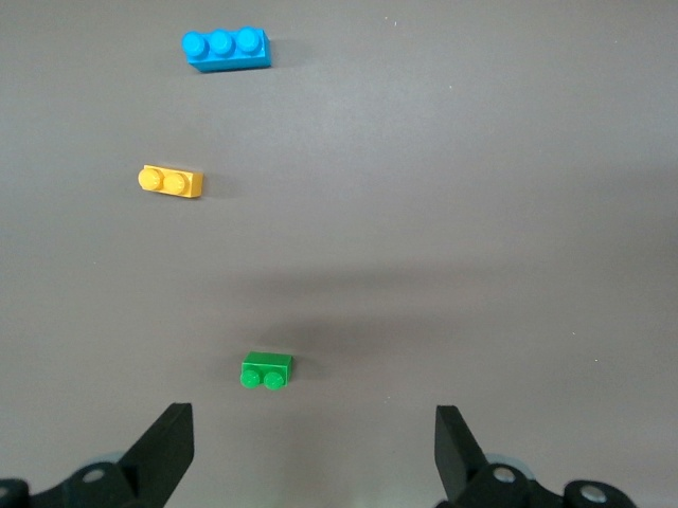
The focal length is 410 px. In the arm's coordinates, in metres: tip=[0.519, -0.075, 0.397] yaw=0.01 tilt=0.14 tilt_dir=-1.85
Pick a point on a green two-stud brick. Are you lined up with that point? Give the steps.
Green two-stud brick: pixel (269, 369)
Spot straight below the gripper: (346, 239)
Error right in the picture ≈ -0.105 m
Error up in the picture ≈ -0.169 m
Picture right, in the arm's axes = (cos(yaw), sin(yaw)) = (cos(0.01), sin(0.01)) = (1.000, 0.010)
Picture up, in the arm's axes = (-sin(yaw), cos(yaw)) = (-0.010, 1.000)
Move = error right × picture right + error up × picture up = -0.105 × (1.000, 0.010) + (-0.169) × (-0.010, 1.000) = (-0.103, -0.170) m
New position = tip + move = (0.519, -0.075) + (-0.103, -0.170) = (0.416, -0.245) m
Distance to move = √((-0.103)² + (-0.170)²) = 0.199 m
Lined up (within 0.02 m)? 0.199 ≥ 0.02, so no
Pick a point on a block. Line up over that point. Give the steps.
Block: pixel (219, 50)
Spot straight below the gripper: (346, 239)
Error right in the picture ≈ -0.142 m
Error up in the picture ≈ 0.231 m
Picture right, in the arm's axes = (cos(yaw), sin(yaw)) = (cos(0.01), sin(0.01)) = (1.000, 0.010)
Picture up, in the arm's axes = (-sin(yaw), cos(yaw)) = (-0.010, 1.000)
Move = error right × picture right + error up × picture up = -0.142 × (1.000, 0.010) + 0.231 × (-0.010, 1.000) = (-0.144, 0.230) m
New position = tip + move = (0.519, -0.075) + (-0.144, 0.230) = (0.375, 0.155) m
Distance to move = √((-0.144)² + 0.230²) = 0.271 m
Already lined up (within 0.02 m)? 0.271 ≥ 0.02, so no
